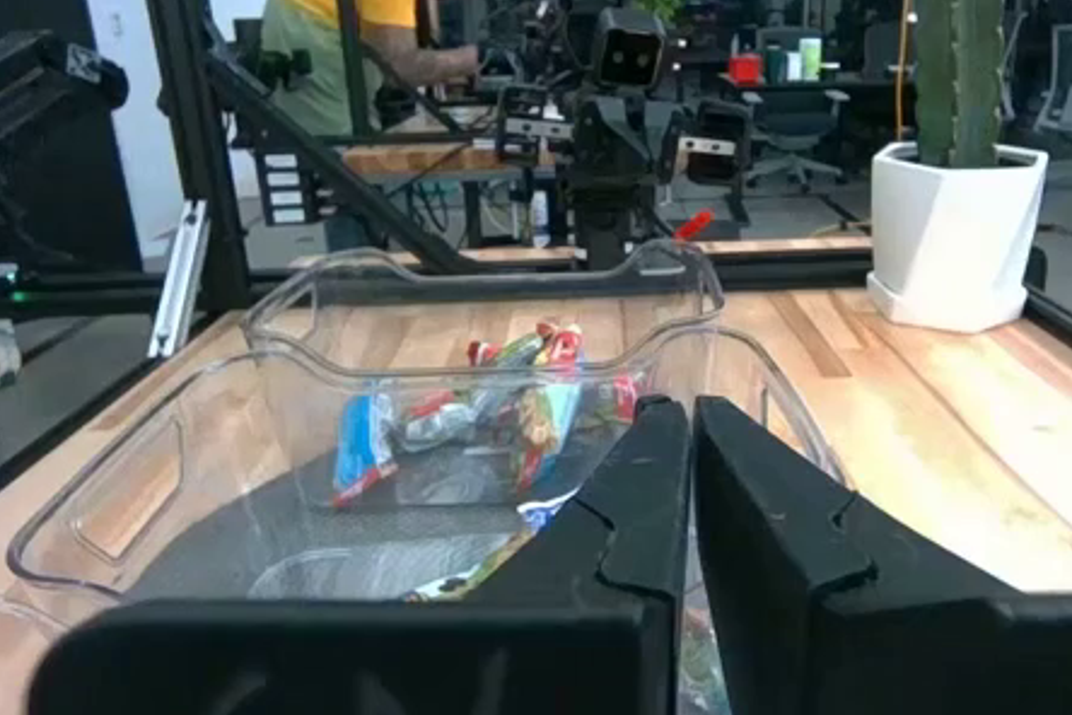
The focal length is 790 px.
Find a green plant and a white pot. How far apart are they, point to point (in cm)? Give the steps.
Green plant: at (957, 42), depth: about 60.6 cm
White pot: at (957, 216), depth: about 61.6 cm
Gap in the image plane: about 13.3 cm
Depth gap = 61.6 - 60.6 = 1.0 cm
Straight-line distance = sqrt(gap in the image plane^2 + depth gap^2) = sqrt(13.3^2 + 1.0^2) = 13.3 cm
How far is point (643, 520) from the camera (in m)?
0.07
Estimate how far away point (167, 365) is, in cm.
62.7
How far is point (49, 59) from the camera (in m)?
0.78
